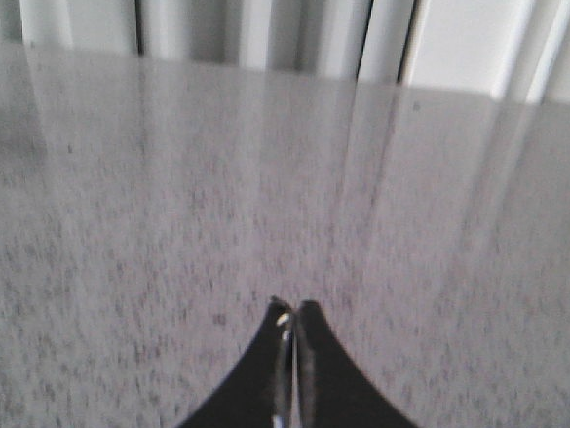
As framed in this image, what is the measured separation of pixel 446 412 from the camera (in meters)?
0.19

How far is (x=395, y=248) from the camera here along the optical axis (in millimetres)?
286

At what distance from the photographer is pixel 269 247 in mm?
273

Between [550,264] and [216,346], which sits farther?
[550,264]

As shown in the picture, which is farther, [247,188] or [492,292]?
[247,188]

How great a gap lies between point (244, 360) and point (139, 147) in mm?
313

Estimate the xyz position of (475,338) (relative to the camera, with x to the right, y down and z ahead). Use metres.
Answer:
(0.090, 0.059, 0.226)

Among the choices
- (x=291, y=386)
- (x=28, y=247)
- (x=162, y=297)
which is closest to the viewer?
(x=291, y=386)

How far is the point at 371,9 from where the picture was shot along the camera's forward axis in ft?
2.04

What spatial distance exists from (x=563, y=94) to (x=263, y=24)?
41.9 centimetres

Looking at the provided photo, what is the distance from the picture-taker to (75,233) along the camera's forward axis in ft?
0.87

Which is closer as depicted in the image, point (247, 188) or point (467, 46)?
point (247, 188)

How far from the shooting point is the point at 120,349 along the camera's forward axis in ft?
0.66

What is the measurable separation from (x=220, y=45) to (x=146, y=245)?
485mm

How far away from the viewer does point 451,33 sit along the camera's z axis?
617 mm

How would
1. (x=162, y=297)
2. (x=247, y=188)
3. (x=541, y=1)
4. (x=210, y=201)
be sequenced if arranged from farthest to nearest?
(x=541, y=1) > (x=247, y=188) > (x=210, y=201) > (x=162, y=297)

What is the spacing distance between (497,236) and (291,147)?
179 mm

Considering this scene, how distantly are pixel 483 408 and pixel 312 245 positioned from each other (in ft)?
0.41

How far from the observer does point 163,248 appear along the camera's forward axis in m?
0.26

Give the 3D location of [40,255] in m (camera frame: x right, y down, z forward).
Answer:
(-0.123, 0.021, 0.245)

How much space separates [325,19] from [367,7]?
57mm

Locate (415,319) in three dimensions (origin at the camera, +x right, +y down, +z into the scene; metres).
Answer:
(0.064, 0.051, 0.234)

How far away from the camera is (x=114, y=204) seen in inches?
11.58
